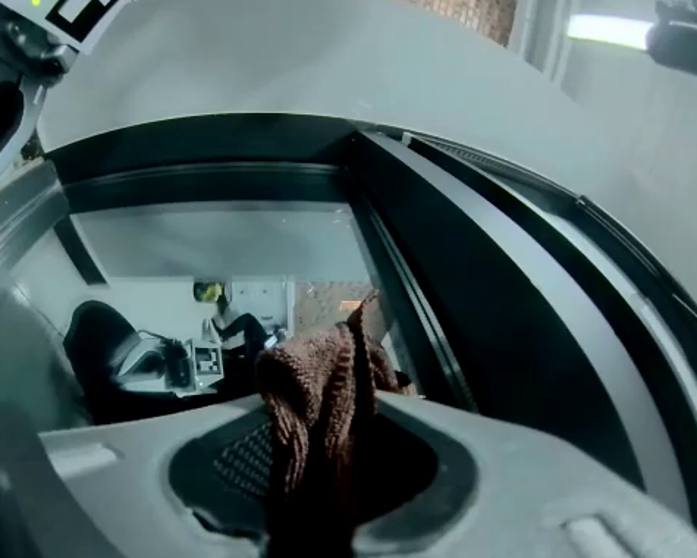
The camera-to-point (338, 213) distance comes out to five hundred sixteen millimetres.
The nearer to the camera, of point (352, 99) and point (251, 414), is point (251, 414).
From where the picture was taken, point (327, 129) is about three hundred ninety-one millimetres away.
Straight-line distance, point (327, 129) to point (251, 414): four hundred seventy-one millimetres.
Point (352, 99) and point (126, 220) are six hundred twenty-eight millimetres apart.
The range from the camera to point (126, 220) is four hundred fourteen millimetres.
